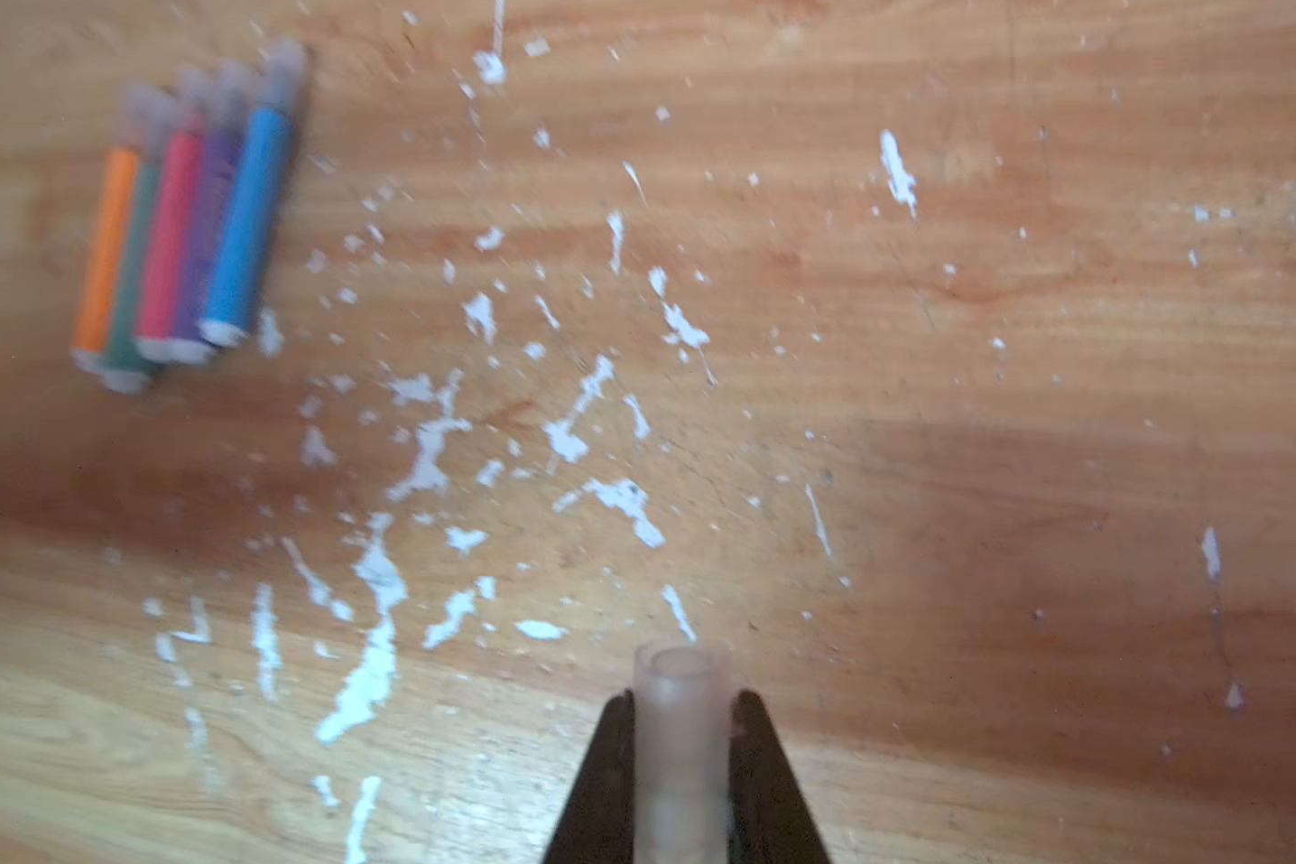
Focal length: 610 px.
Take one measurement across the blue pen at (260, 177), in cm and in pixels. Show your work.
Physical size ≈ 14.0 cm
Edges: (220, 346), (294, 41)
Apparent size = sqrt((294 - 220)^2 + (346 - 41)^2) = 314 px
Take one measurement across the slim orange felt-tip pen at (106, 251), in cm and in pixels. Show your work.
Physical size ≈ 13.6 cm
Edges: (80, 367), (144, 84)
Apparent size = sqrt((144 - 80)^2 + (367 - 84)^2) = 290 px
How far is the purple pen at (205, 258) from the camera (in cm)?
28.6
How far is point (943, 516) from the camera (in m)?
0.181
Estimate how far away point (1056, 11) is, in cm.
21.5
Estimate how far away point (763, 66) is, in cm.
23.5
